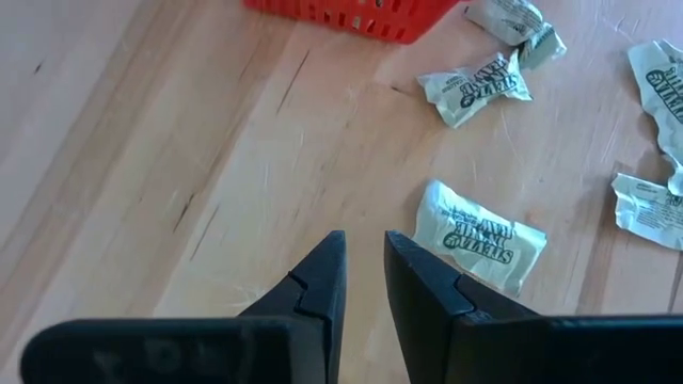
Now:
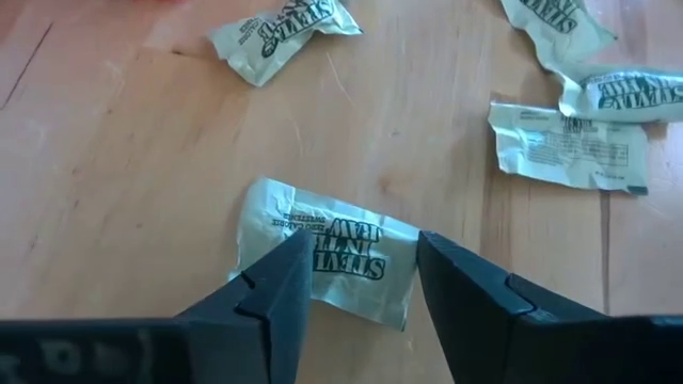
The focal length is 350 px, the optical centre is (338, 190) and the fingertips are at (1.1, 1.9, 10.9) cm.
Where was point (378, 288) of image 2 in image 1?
[505, 269]
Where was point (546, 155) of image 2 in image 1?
[650, 219]
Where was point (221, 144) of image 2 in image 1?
[421, 164]
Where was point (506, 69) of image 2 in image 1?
[630, 145]
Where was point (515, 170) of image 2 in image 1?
[627, 227]
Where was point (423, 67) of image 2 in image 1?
[569, 133]
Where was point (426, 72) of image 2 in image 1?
[571, 137]
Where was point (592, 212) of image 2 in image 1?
[671, 266]
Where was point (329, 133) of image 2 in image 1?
[495, 171]
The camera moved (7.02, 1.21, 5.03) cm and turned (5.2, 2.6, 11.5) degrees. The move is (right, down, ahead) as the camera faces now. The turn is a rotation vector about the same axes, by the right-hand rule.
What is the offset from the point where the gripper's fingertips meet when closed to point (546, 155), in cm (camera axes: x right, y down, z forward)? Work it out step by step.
Match in image 1: (650, 219)
Lens distortion: small
With the camera's turn undone = (650, 219) rotated by (-5.2, -2.6, -11.5) degrees = (626, 190)
Disparity in x = 626 - 546 = 80 px
Pixels from centre = 626 - 338 = 288 px
Depth = (focal length * move right - pixels from centre * move ahead) / disparity = (350 * 7.02 - 288 * 5.03) / 80 = (2457 - 1448.64) / 80 = 1008.36 / 80 = 12.6 cm
Right of the camera = (x - centre x) * depth / focal length = (546 - 338) * 12.6 / 350 = 7.5 cm
Down from the camera = (y - centre y) * depth / focal length = (155 - 190) * 12.6 / 350 = -1.3 cm
Offset = (right, down, depth) - fingertips = (7.5, -1.3, 12.6) - (1.1, 1.9, 10.9) = (6.4, -3.2, 1.7) cm
Between the fingers? no
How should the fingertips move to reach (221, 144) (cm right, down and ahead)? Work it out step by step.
Match in image 1: (421, 164)
Lens distortion: small
With the camera's turn undone = (421, 164) rotated by (-5.2, -2.6, -11.5) degrees = (401, 181)
Disparity in x = 401 - 221 = 180 px
Pixels from centre = 401 - 338 = 63 px
Depth = (focal length * move right - pixels from centre * move ahead) / disparity = (350 * 7.02 - 63 * 5.03) / 180 = (2457 - 316.89) / 180 = 2140.11 / 180 = 11.9 cm
Right of the camera = (x - centre x) * depth / focal length = (221 - 338) * 11.9 / 350 = -4.0 cm
Down from the camera = (y - centre y) * depth / focal length = (144 - 190) * 11.9 / 350 = -1.6 cm
Offset = (right, down, depth) - fingertips = (-4.0, -1.6, 11.9) - (1.1, 1.9, 10.9) = (-5.1, -3.5, 1.0) cm
Between the fingers? no
